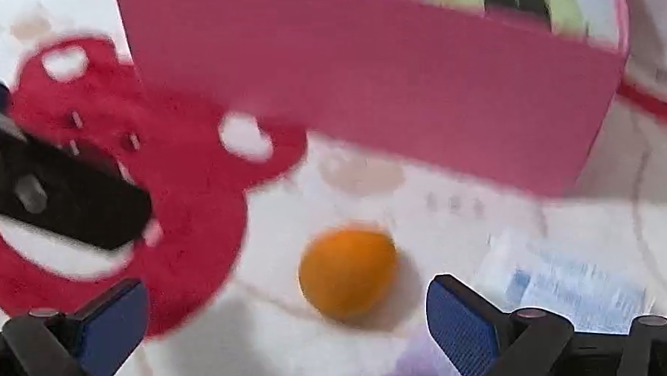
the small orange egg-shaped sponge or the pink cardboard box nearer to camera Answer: the small orange egg-shaped sponge
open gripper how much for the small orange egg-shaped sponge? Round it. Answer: 4 cm
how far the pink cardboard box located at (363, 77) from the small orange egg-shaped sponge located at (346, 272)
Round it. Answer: 10 cm
